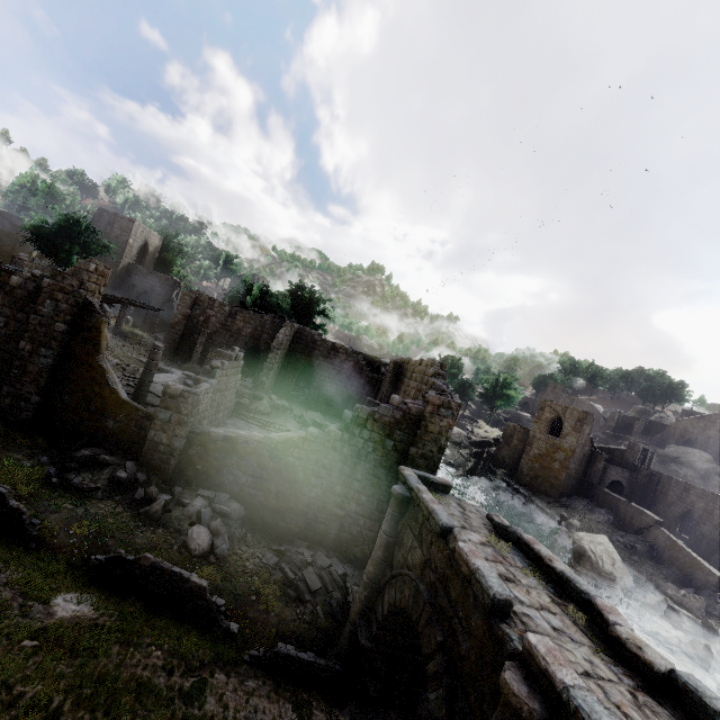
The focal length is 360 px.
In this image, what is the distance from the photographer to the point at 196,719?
6.93 metres

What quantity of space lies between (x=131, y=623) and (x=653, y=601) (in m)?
36.0

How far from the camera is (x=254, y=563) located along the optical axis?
12.2 m

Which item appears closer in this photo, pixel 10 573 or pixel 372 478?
pixel 10 573

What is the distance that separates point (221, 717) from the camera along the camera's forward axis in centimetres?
717

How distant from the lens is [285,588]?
38.4ft

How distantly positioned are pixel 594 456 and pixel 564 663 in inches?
1945

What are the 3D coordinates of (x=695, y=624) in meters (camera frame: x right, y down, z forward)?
(23.74, 18.73, 25.45)

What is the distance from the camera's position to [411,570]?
26.1 feet

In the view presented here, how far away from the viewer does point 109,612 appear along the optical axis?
26.5 feet

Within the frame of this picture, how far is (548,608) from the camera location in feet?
19.5

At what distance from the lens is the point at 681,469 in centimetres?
6153

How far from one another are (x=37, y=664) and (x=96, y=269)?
12.6 metres

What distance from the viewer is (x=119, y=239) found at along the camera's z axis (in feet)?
126

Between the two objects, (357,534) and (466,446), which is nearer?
(357,534)

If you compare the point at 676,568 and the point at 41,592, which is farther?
the point at 676,568

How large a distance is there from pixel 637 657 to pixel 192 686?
812 centimetres

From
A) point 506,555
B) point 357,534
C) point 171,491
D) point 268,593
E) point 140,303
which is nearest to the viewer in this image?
point 506,555

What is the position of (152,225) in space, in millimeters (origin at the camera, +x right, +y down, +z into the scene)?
(-26071, -16886, 45219)

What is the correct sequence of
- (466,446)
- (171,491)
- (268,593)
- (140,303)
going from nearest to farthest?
(268,593) < (171,491) < (140,303) < (466,446)

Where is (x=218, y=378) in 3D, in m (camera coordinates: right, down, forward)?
(-6.52, 0.86, 16.62)

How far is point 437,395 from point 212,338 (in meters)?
25.8

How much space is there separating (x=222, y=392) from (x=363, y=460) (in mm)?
8188
